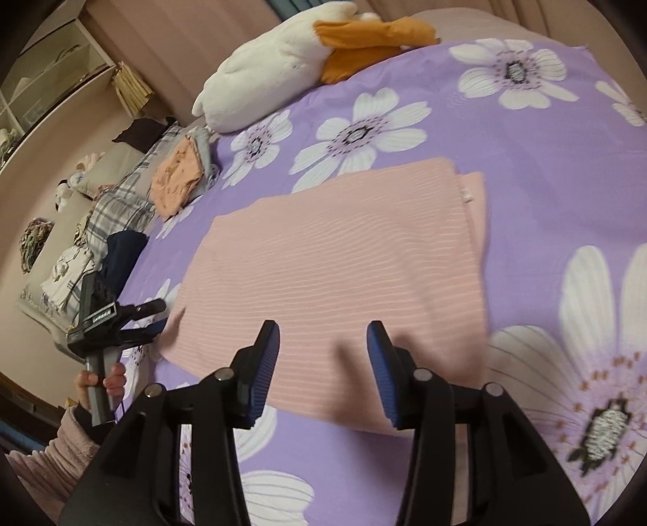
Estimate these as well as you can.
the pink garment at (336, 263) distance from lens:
224 millimetres
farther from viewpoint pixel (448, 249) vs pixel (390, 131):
pixel (390, 131)
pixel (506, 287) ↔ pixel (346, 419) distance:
141 millimetres
